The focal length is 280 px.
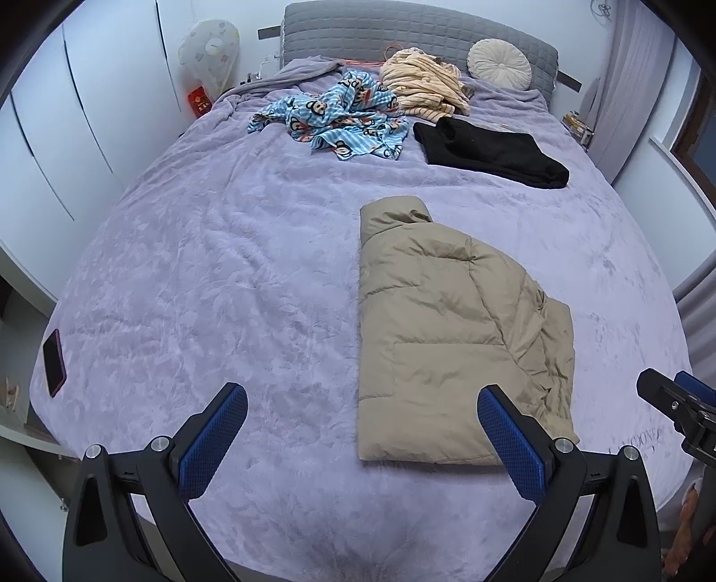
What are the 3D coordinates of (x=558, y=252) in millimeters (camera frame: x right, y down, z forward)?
(458, -124, 513)

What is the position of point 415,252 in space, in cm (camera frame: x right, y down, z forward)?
(7.2, -7.1, 35.8)

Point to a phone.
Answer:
[55,361]

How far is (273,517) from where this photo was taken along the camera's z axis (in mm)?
262

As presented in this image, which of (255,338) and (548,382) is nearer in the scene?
(548,382)

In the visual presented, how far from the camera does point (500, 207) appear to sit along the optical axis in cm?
57.8

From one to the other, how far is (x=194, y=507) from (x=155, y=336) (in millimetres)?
289

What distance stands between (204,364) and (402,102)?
1.036 m

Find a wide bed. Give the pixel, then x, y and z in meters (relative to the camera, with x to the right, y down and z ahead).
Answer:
[188, 278], at (-0.323, -0.052, 0.446)

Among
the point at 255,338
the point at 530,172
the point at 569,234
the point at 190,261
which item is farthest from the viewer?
the point at 530,172

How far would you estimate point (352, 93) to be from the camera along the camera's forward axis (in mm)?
664

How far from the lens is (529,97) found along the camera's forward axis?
3.253ft

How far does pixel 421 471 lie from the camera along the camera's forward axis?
30.5cm

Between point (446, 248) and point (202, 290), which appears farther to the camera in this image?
point (202, 290)

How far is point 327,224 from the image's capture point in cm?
51.8

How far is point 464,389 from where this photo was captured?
273 mm

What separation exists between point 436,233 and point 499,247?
0.238 metres

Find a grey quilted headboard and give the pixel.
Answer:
(367, 32)

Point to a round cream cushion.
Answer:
(499, 62)

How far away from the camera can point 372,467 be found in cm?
30.7

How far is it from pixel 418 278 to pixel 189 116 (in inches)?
91.05
